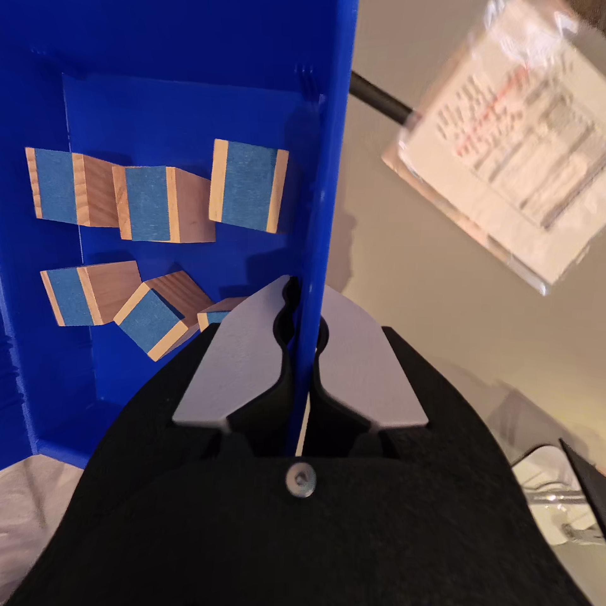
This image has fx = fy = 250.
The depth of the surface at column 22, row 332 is 17.5 centimetres.
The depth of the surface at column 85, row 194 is 14.4 centimetres.
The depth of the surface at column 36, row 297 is 17.7 centimetres.
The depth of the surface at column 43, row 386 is 19.4 centimetres.
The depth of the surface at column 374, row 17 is 29.7 centimetres.
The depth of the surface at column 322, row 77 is 12.6 centimetres.
